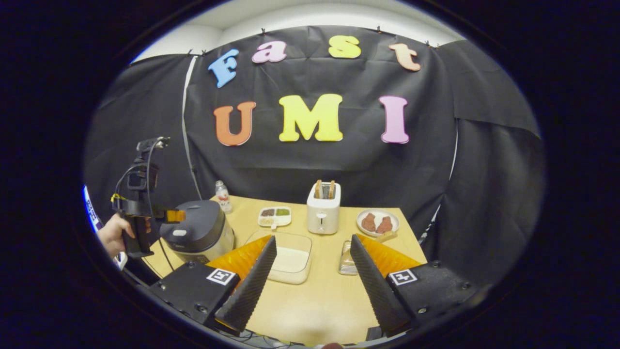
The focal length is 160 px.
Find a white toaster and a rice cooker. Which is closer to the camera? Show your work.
White toaster: at (324, 209), depth ≈ 57.5 cm
Rice cooker: at (196, 235), depth ≈ 31.1 cm
Comparison: 31.1 < 57.5
Closer: rice cooker
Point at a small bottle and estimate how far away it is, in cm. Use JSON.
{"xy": [222, 195], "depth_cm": 69.3}
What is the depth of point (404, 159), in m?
0.812
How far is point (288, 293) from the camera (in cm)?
34.2
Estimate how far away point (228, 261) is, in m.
0.084
